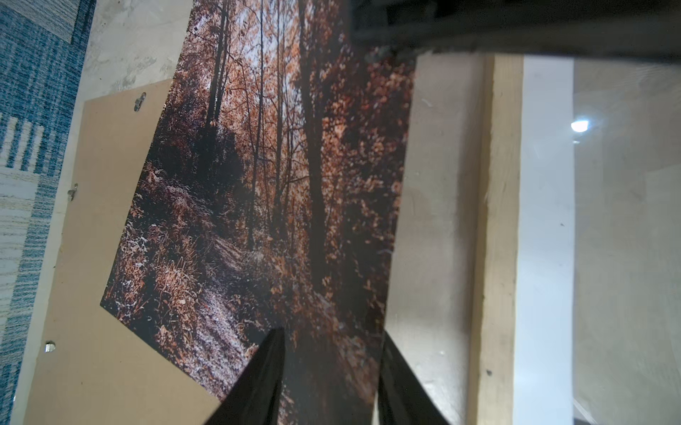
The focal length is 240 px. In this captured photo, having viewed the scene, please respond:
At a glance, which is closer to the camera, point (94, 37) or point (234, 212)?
point (234, 212)

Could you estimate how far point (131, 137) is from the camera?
0.920 feet

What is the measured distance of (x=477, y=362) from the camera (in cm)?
13.8

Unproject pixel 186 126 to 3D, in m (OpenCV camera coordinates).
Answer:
(-0.105, -0.055, 0.177)

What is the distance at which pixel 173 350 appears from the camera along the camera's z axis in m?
0.164

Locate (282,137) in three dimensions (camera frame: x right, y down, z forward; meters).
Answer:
(-0.025, -0.034, 0.128)

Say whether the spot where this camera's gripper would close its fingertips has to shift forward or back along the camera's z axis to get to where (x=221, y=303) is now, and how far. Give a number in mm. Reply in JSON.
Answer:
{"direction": "forward", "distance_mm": 50}

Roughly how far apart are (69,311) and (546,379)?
0.443m

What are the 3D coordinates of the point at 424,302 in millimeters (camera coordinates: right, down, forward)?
(62, 58, 152)

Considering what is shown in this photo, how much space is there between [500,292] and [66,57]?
0.651 m

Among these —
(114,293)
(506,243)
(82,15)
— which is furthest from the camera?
(82,15)

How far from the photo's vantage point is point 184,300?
163 mm

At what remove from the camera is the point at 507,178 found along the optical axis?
14.6 cm

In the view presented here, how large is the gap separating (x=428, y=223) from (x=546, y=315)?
0.248 feet

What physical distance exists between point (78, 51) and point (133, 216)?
41.4 centimetres

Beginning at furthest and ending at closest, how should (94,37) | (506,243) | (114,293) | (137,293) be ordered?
(94,37)
(114,293)
(137,293)
(506,243)

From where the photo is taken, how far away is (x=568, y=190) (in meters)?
0.135

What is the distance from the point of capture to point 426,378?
146 mm

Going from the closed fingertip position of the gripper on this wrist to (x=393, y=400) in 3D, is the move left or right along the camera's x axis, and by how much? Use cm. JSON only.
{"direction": "right", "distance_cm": 2.0}

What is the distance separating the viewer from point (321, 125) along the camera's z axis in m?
0.112

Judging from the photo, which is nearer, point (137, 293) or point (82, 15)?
point (137, 293)

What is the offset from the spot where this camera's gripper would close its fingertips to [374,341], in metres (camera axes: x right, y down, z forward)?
(0.017, -0.005, -0.009)

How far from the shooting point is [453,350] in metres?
0.143

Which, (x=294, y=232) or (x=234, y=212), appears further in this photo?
(x=234, y=212)

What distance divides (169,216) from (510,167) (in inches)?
9.36

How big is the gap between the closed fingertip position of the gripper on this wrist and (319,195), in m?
0.058

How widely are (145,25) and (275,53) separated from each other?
298mm
